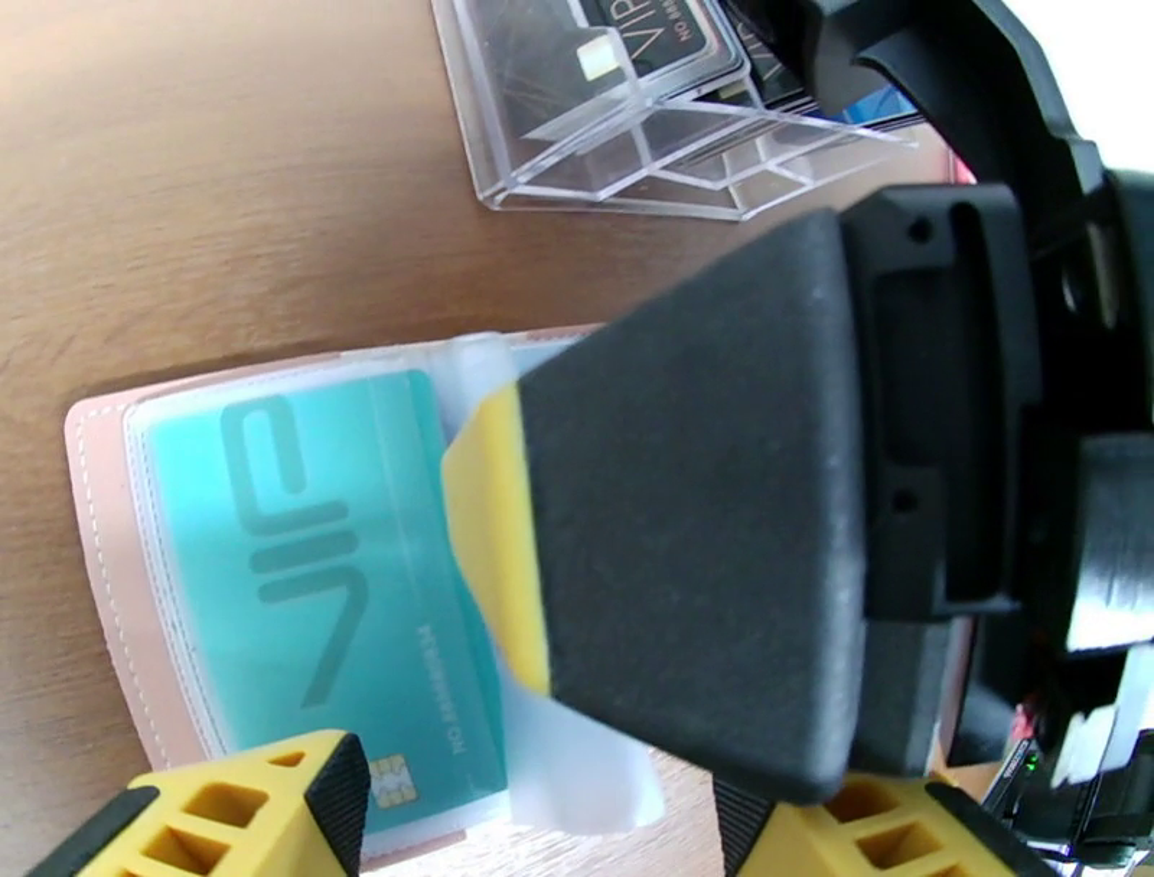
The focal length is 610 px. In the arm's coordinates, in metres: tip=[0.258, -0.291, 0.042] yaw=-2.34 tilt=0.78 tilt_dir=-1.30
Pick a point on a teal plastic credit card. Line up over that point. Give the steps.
Teal plastic credit card: pixel (318, 577)
Going straight down, the gripper lands at: (488, 706)
Offset right in the image ≈ -0.037 m
Offset up in the image ≈ 0.028 m
Image right, in the arm's axes = (cos(yaw), sin(yaw)) = (cos(-2.34), sin(-2.34)) = (-0.696, -0.718)
Image up, in the arm's axes = (-sin(yaw), cos(yaw)) = (0.718, -0.696)
Move = offset right × image right + offset up × image up = -0.037 × (-0.696, -0.718) + 0.028 × (0.718, -0.696) = (0.046, 0.007) m
New position = tip + move = (0.258, -0.291) + (0.046, 0.007) = (0.304, -0.284) m
Distance to move = √(0.046² + 0.007²) = 0.047 m
Lined up before the move (within 0.02 m)? 0.047 ≥ 0.02, so no
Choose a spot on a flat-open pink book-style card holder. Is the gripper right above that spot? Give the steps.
Flat-open pink book-style card holder: pixel (108, 577)
Going straight down, the gripper lands at: (488, 706)
Offset right in the image ≈ -0.080 m
Offset up in the image ≈ 0.025 m
Image right, in the arm's axes = (cos(yaw), sin(yaw)) = (cos(-2.34), sin(-2.34)) = (-0.696, -0.718)
Image up, in the arm's axes = (-sin(yaw), cos(yaw)) = (0.718, -0.696)
Move = offset right × image right + offset up × image up = -0.080 × (-0.696, -0.718) + 0.025 × (0.718, -0.696) = (0.074, 0.040) m
New position = tip + move = (0.258, -0.291) + (0.074, 0.040) = (0.332, -0.251) m
Distance to move = √(0.074² + 0.040²) = 0.084 m
Lined up (within 0.02 m)? 0.084 ≥ 0.02, so no
